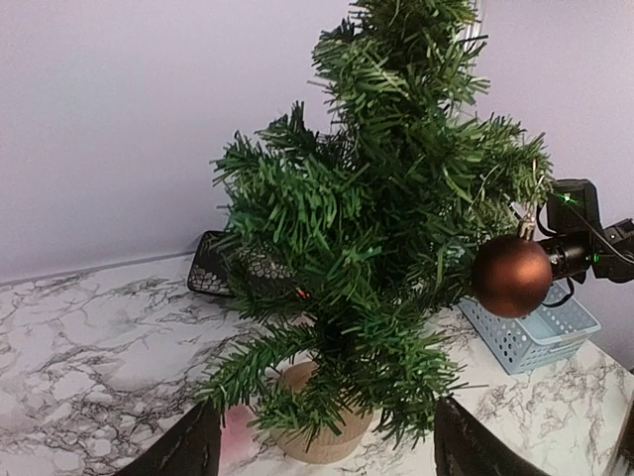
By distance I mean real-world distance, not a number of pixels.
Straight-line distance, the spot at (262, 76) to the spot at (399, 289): 49.6 cm.
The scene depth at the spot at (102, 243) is 51.5 cm.
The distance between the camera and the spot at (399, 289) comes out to 19.6 cm.
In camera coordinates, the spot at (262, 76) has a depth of 53.8 cm.
